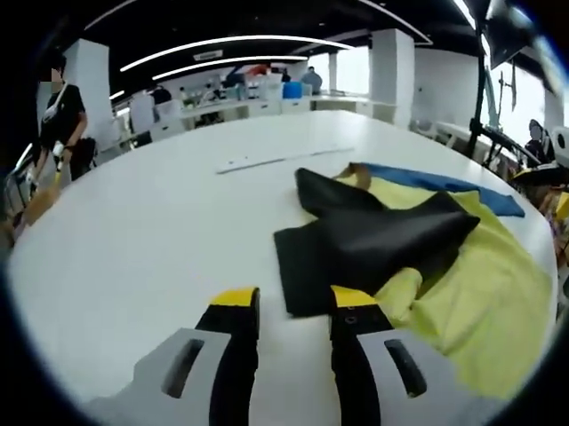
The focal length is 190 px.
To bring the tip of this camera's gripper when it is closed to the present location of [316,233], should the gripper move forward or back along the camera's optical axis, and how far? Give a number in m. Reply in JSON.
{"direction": "forward", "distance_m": 0.037}

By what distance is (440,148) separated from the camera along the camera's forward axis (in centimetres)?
45.7

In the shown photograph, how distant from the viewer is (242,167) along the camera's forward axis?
32.1 cm

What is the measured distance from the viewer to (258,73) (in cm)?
480.2

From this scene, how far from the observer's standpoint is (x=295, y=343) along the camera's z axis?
0.324ft

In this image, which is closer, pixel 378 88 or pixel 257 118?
pixel 257 118

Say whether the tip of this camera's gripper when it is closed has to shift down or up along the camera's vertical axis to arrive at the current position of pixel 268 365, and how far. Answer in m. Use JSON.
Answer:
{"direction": "down", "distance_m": 0.046}

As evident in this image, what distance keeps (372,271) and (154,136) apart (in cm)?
226.7

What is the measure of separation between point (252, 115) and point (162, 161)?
1.824m

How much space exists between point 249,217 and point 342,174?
0.500 ft

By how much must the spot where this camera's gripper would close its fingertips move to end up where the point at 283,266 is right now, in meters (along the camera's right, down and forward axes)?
(-0.004, -0.004, 0.020)

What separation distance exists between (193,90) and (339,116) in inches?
239.56

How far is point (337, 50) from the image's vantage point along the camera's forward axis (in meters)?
4.158

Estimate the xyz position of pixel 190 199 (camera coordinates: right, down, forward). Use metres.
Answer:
(-0.145, -0.013, 0.242)

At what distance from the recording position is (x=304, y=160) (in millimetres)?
336

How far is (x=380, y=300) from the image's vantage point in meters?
0.102

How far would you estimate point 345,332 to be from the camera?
0.215ft

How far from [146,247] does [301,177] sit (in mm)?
200

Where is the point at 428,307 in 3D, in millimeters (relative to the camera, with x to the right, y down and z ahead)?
(79, 57, 76)

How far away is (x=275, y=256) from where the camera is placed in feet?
0.528

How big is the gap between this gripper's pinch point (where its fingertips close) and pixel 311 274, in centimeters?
2.0

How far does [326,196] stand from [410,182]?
16.4 cm

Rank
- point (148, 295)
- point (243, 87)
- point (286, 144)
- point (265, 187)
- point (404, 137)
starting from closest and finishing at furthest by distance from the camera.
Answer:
1. point (148, 295)
2. point (265, 187)
3. point (286, 144)
4. point (404, 137)
5. point (243, 87)

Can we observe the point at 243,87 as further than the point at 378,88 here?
Yes

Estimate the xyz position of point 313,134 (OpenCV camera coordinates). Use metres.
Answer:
(0.058, -0.202, 0.486)

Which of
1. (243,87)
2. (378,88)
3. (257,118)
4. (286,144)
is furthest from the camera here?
(243,87)
